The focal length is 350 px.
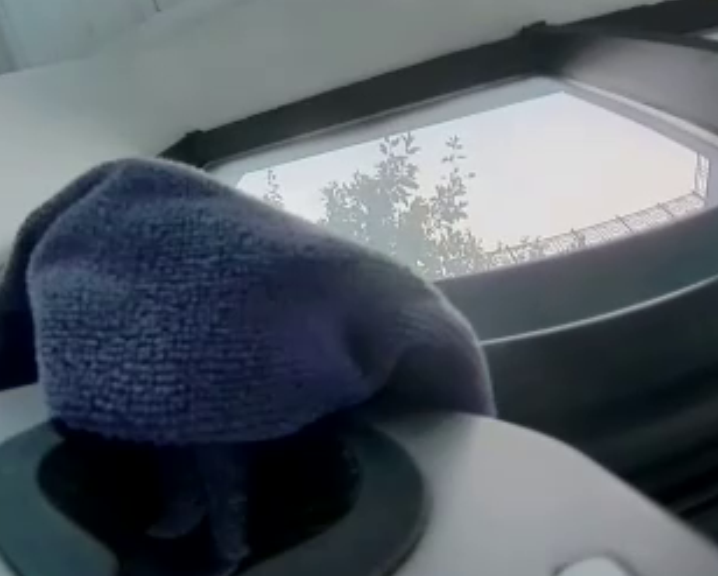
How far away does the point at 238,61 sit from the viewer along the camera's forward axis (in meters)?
0.762

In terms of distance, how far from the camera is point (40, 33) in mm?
759

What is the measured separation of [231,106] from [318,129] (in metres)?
0.265

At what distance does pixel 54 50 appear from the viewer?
81.8 centimetres

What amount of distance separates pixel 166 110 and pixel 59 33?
0.773 metres

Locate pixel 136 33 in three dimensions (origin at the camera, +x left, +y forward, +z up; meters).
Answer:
(0.618, 0.728, 0.760)

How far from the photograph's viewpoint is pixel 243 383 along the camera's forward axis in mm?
64

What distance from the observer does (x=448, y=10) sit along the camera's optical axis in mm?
719

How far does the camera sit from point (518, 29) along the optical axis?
2.451ft

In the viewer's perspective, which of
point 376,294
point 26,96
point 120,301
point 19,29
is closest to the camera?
point 120,301

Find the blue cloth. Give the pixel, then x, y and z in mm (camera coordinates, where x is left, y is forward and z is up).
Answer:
(236, 301), at (22, 64, -3)

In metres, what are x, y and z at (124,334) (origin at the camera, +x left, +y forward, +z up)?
(0.040, 0.055, -0.010)

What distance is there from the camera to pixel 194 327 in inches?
2.35

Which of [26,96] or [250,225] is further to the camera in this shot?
[26,96]

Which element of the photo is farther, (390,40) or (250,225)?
(390,40)

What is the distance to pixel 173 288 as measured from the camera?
60 millimetres

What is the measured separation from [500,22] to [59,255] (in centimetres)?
100.4

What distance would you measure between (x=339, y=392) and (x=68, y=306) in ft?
0.188
